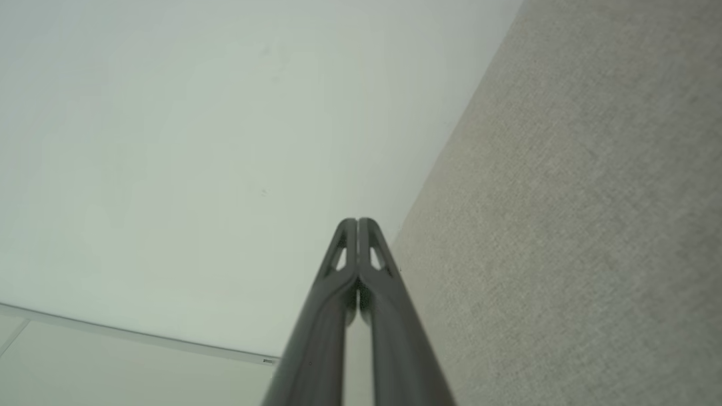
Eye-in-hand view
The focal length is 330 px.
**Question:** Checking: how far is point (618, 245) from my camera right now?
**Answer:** 15.3cm

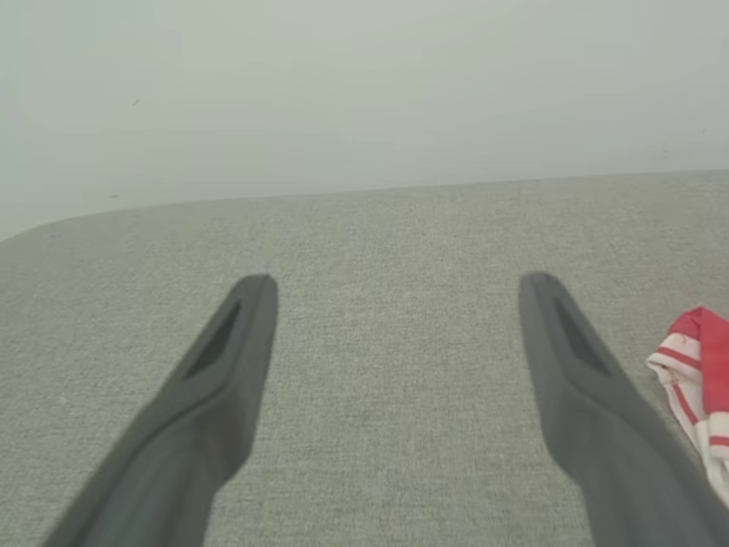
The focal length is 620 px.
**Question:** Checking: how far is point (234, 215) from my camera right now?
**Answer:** 49.5cm

